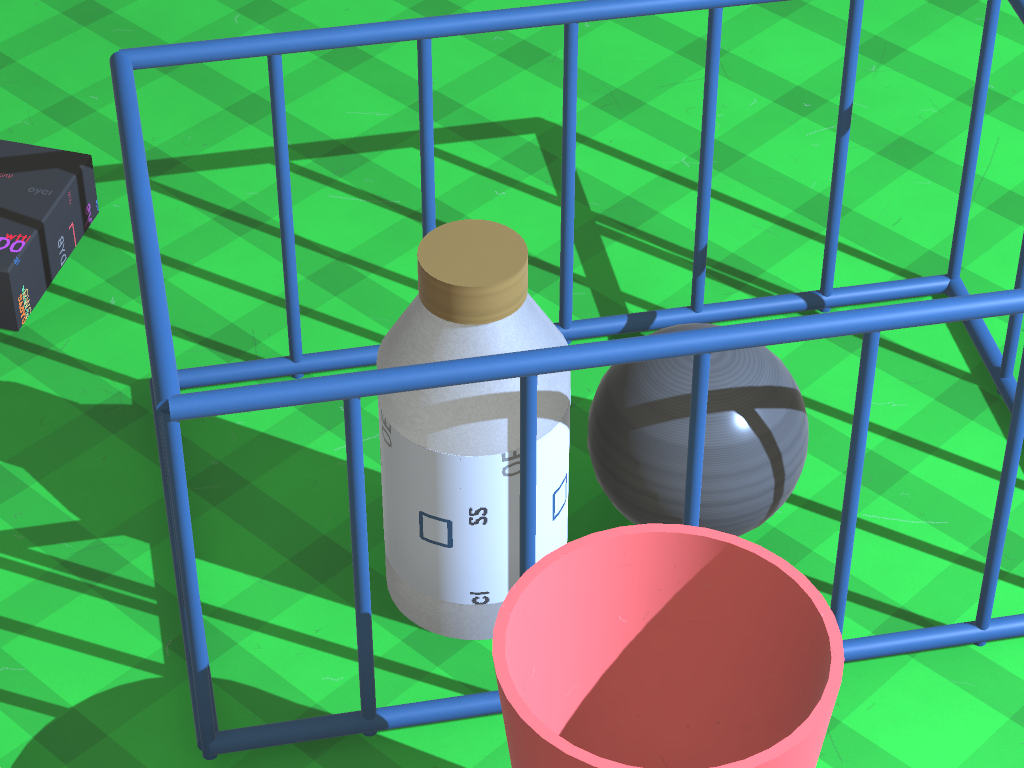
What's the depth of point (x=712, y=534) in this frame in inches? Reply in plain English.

About 24.0 inches from the camera.

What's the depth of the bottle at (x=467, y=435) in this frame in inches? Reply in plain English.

About 26.7 inches from the camera.

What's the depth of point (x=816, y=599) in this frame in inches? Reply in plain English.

About 23.3 inches from the camera.

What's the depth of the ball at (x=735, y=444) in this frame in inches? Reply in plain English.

About 28.3 inches from the camera.

